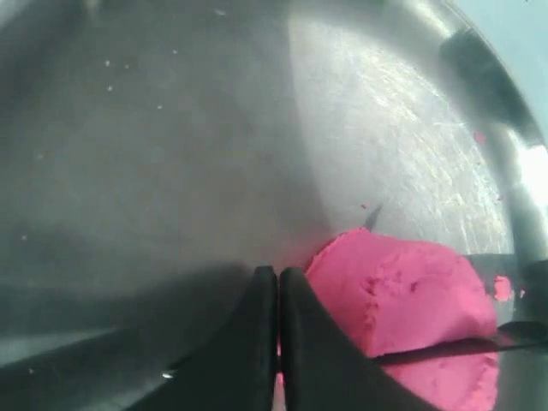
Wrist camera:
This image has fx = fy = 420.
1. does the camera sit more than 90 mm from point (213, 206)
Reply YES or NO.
YES
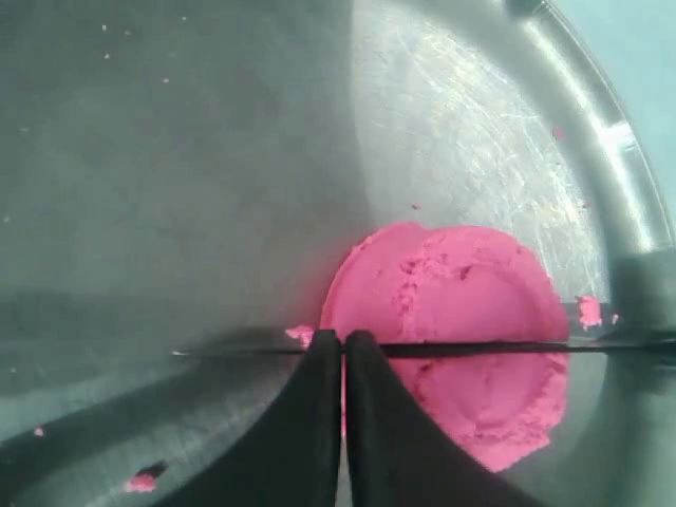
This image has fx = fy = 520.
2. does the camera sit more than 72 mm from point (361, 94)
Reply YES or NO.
YES
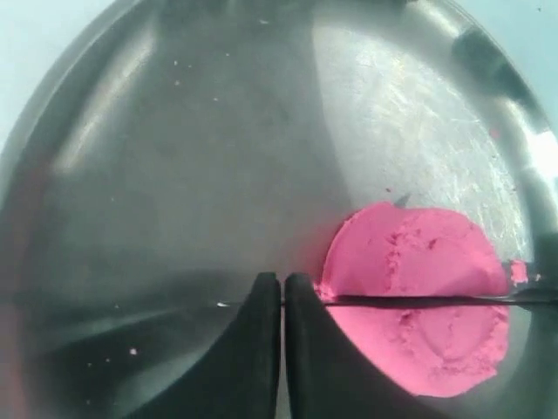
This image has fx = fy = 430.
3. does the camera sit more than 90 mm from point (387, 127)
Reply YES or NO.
YES
